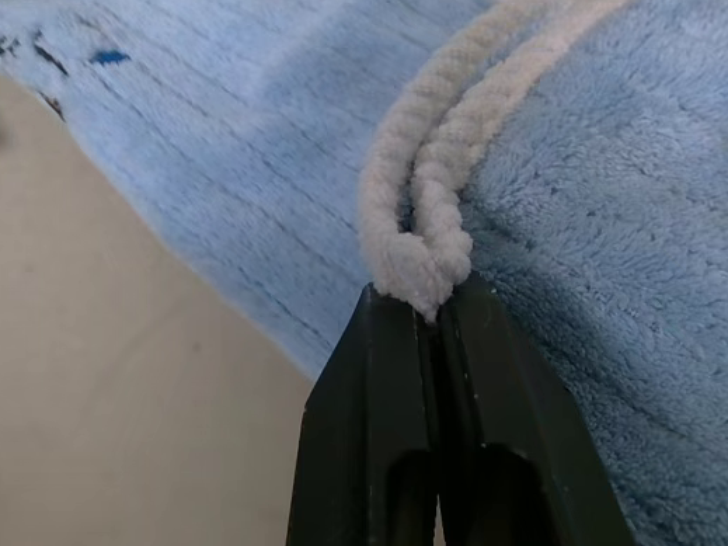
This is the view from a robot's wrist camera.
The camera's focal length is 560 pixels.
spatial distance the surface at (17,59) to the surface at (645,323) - 169 millimetres.
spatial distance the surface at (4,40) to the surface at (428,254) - 150 millimetres.
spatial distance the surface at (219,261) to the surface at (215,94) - 46 millimetres.
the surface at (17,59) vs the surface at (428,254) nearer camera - The surface at (428,254).
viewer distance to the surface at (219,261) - 114 millimetres.
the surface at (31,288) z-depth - 146 millimetres.
